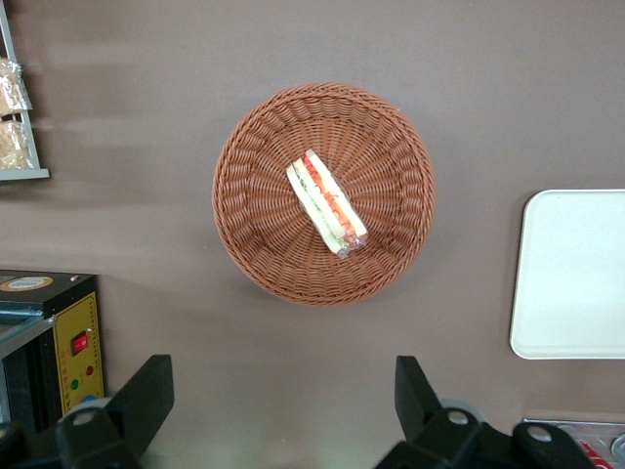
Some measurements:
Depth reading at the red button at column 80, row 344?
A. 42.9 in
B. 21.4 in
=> B
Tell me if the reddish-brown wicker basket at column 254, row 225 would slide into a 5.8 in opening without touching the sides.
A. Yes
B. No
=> B
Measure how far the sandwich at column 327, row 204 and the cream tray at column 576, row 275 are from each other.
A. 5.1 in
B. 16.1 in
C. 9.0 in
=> B
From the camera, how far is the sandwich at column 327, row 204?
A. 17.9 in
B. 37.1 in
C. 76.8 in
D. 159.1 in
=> A
